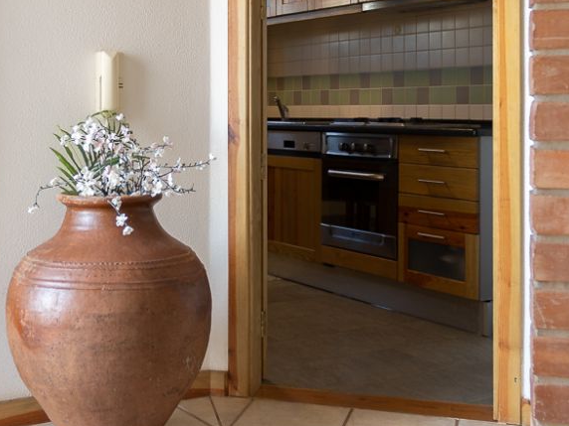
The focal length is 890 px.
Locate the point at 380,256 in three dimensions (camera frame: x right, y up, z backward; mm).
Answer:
(470, -211, -4517)

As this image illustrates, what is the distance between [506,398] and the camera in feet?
9.41

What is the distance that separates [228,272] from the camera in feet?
10.1

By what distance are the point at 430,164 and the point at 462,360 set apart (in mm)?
976

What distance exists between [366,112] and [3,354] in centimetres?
331

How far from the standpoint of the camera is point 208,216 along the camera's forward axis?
120 inches

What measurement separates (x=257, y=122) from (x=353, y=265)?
71.0 inches

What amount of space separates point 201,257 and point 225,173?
303mm

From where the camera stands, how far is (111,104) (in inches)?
109

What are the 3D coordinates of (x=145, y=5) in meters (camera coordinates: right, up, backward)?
(-0.46, 0.68, -2.86)

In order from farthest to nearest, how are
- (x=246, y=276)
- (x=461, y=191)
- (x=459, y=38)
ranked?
(x=459, y=38) → (x=461, y=191) → (x=246, y=276)

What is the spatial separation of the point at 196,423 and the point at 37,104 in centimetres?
110

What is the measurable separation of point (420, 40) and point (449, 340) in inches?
74.5

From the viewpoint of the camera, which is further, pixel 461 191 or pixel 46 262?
pixel 461 191

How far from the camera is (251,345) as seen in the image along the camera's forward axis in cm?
308

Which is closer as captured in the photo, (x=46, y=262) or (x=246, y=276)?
(x=46, y=262)

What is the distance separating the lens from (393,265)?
4.43m

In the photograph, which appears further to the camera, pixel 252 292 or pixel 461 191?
pixel 461 191

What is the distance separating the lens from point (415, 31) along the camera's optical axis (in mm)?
5093

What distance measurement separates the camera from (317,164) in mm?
4972

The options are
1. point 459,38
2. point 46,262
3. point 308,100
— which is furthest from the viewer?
point 308,100

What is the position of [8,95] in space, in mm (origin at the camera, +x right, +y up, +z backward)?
(-834, 353, -2611)

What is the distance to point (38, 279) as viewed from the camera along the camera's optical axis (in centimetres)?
231
